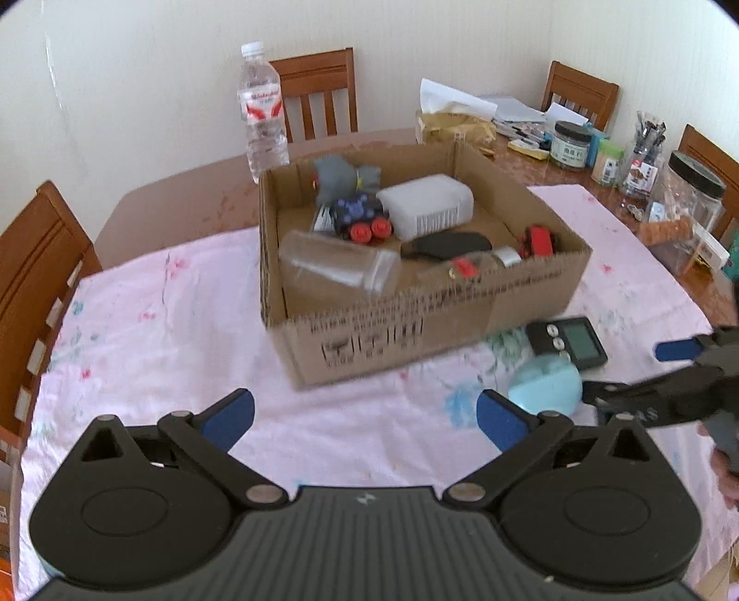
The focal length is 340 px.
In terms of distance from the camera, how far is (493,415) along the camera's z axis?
0.115 meters

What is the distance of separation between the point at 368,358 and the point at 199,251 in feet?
0.854

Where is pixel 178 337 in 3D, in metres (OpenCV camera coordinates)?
(-0.173, 0.025, 0.285)

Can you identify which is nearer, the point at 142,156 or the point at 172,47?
the point at 172,47

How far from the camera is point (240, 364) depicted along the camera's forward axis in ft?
0.867

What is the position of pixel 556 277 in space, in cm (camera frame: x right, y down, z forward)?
(14.6, -2.5, 23.4)

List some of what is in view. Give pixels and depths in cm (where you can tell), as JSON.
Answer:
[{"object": "red toy car", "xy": [538, 241], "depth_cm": 26.0}, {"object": "cardboard box", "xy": [415, 318], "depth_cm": 22.0}, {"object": "white plastic container", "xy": [429, 205], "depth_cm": 31.3}, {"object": "water bottle", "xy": [260, 115]}, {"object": "grey soft toy", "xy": [342, 175], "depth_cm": 34.8}, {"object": "clear jar", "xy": [336, 268]}]

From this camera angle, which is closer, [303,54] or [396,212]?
[396,212]

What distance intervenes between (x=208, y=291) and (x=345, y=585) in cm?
33.4

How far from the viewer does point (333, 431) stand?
0.745 ft

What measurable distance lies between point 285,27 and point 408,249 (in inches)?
43.48

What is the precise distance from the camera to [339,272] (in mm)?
250

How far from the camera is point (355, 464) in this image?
210mm

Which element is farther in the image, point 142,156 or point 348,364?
point 142,156

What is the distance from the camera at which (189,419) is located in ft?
0.302

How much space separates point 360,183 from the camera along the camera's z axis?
0.359m

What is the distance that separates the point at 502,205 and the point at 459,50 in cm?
118.3

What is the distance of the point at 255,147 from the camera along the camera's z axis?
0.440 metres
